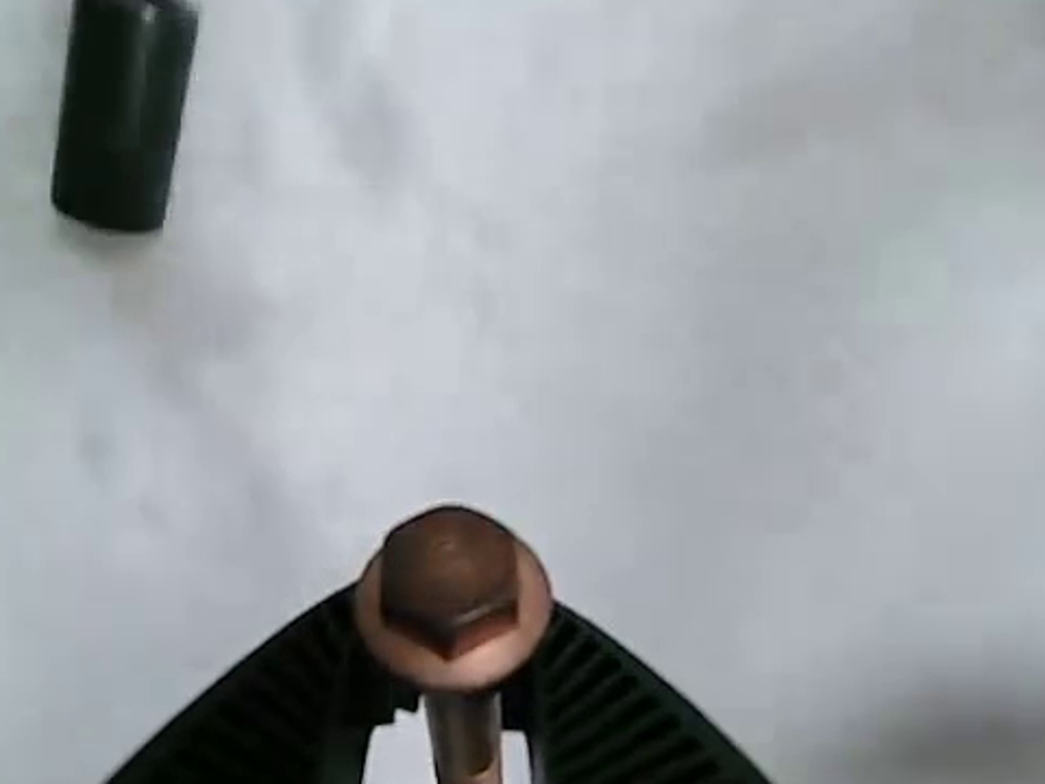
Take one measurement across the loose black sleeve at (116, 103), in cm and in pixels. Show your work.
Actual size ≈ 2.0 cm
Edge pixels: (61, 96), (182, 113)
Apparent size = √((182 − 61)² + (113 − 96)²) = 122 px
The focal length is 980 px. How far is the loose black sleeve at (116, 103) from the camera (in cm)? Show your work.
Distance = focal length × actual size / apparent size = 980 × 2.0 / 122 = 16.1 cm
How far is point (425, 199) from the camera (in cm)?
17.3
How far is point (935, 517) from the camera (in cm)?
20.2
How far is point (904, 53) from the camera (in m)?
0.161
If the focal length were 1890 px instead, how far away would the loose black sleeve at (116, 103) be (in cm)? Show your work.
Distance = focal length × actual size / apparent size = 1890 × 2.0 / 122 = 31.0 cm
